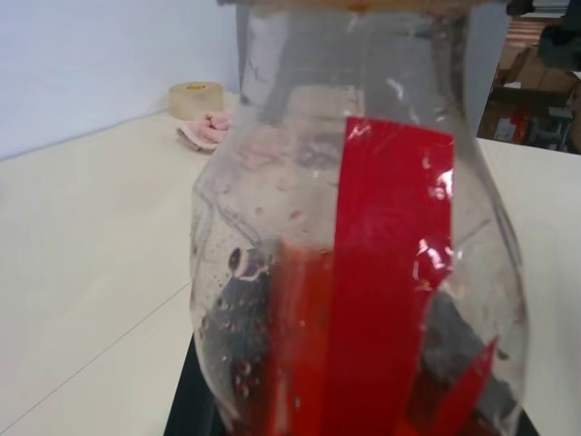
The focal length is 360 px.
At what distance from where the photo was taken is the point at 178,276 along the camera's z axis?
1.015 feet

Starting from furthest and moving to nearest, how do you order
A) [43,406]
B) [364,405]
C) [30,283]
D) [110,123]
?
[110,123] → [30,283] → [43,406] → [364,405]

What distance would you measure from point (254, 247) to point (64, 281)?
28.5cm

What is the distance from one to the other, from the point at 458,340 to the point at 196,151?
20.36 inches

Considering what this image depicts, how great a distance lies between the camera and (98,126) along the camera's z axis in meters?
0.622

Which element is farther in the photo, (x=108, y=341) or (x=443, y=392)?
(x=108, y=341)

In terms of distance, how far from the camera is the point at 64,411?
0.211m

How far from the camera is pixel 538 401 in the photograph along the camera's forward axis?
225 mm

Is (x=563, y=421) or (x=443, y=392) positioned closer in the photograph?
(x=443, y=392)

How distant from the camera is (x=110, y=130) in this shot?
627 millimetres

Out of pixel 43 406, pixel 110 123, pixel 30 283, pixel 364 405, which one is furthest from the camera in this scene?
pixel 110 123

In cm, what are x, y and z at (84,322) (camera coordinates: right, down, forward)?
(-15.4, 7.6, 26.7)

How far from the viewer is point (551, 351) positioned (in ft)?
0.837

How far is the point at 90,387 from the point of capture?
22.3 centimetres

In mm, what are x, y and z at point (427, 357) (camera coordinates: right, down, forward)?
(24, 24, 62)

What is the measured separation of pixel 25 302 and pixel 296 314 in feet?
1.005

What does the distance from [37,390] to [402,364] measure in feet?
0.828

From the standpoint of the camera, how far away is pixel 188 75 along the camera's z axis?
73.7cm

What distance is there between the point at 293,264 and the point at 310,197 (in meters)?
0.044

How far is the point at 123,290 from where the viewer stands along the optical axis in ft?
0.969

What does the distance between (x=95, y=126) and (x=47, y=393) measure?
1.697 ft

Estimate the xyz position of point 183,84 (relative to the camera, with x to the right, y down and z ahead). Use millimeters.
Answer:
(-214, -276, 720)

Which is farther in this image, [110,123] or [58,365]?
[110,123]
